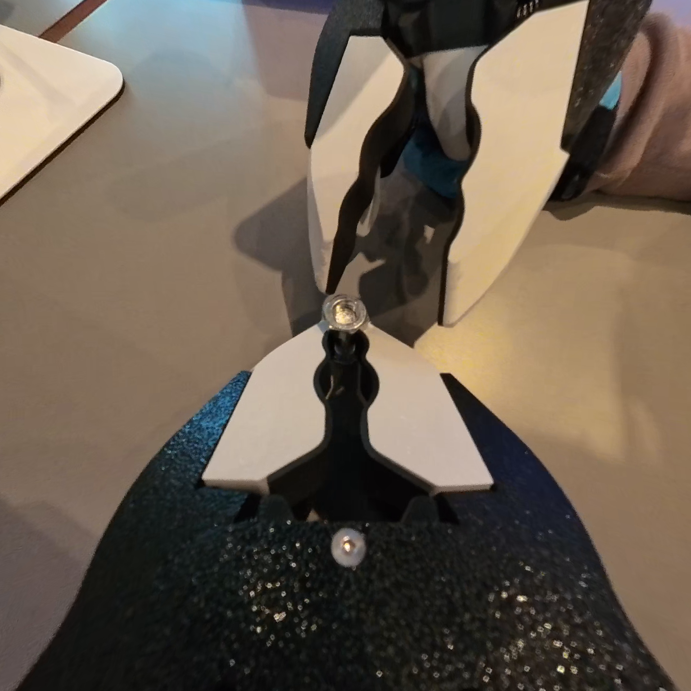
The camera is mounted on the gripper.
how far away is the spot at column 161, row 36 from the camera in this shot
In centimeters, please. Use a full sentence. The distance from the camera to the spot at column 161, row 36 is 24.4 centimeters.
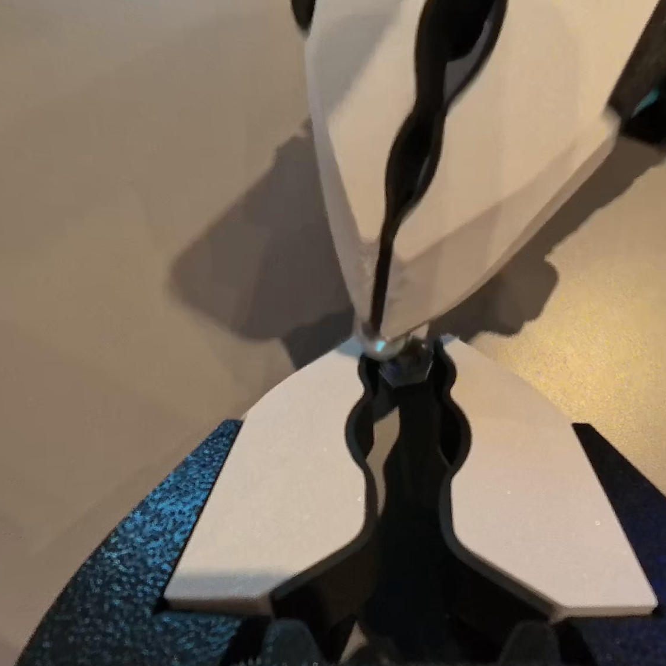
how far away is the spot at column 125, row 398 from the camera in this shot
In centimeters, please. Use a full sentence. The distance from the camera to the spot at column 125, row 398 is 16.0 centimeters.
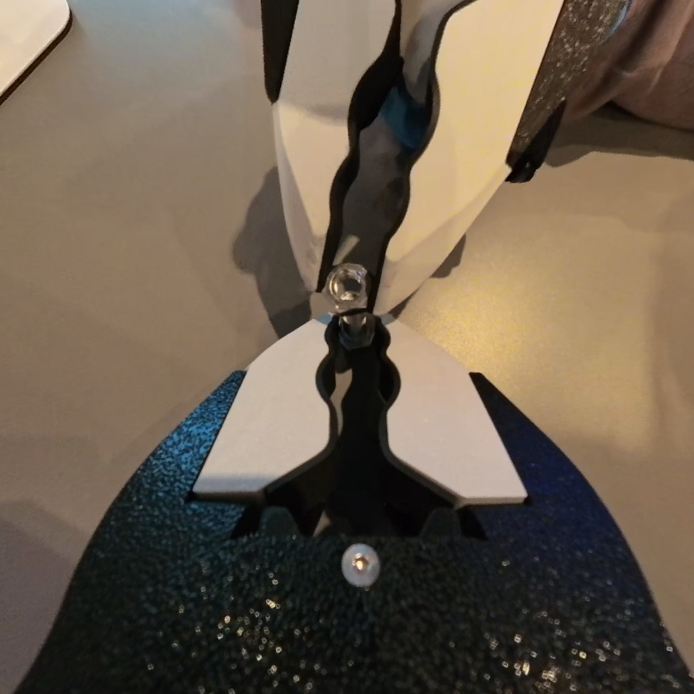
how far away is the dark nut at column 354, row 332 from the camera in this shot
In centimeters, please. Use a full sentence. The distance from the camera to the dark nut at column 354, row 332 is 12.9 centimeters.
